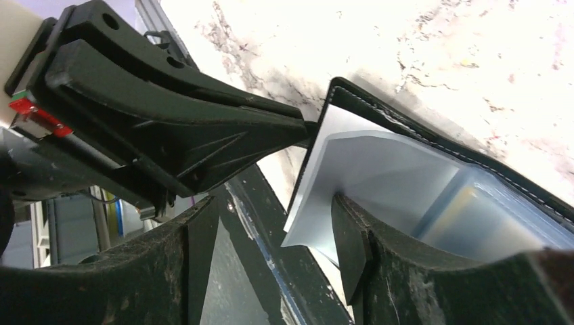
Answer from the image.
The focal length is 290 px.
1. From the camera's point of view, is the surface at column 155, row 181 or the surface at column 547, row 218 farther away? Tell me briefly.
The surface at column 155, row 181 is farther.
2. Which is closer to the camera if you compare the surface at column 371, row 120 and the surface at column 336, row 25? Tell me briefly.
The surface at column 371, row 120, by the look of it.
3. How far from the surface at column 18, row 157 is the surface at column 547, row 218? Tell me briefly.
22.5 centimetres
4. Camera distance of the surface at column 18, row 157? Tell me briefly.
About 14.0 centimetres from the camera.
5. camera distance: the surface at column 233, row 168 less than the surface at column 401, row 58?
no
6. If I drew a straight line from the surface at column 401, row 58 to the surface at column 371, row 120, how long would it be? Tell me briefly.
Roughly 3.3 centimetres in a straight line.
